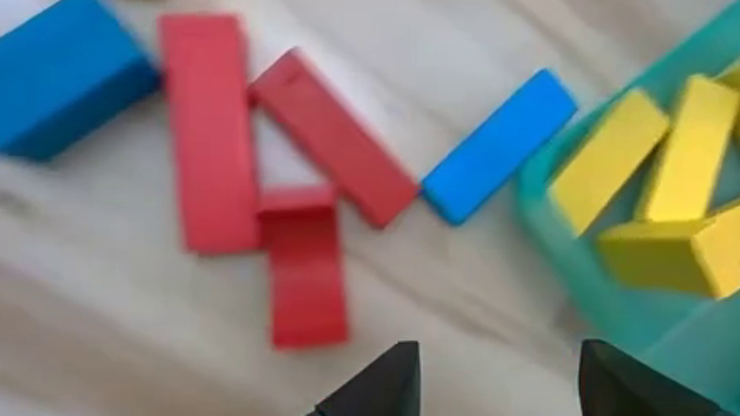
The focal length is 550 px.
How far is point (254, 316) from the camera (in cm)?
22.8
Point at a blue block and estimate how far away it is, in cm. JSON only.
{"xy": [62, 71], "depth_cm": 18.3}
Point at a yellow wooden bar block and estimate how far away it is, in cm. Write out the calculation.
Position in the image: (682, 180)
Edge pixels: (663, 144), (721, 167)
Span in the image = sqrt((721 - 663)^2 + (167 - 144)^2) = 62 px
Physical span: about 2.9 cm
Depth = focal length * physical span / span in the image = 550 * 2.9 / 62 = 25.7 cm
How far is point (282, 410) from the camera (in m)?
0.233
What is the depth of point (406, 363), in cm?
9.5
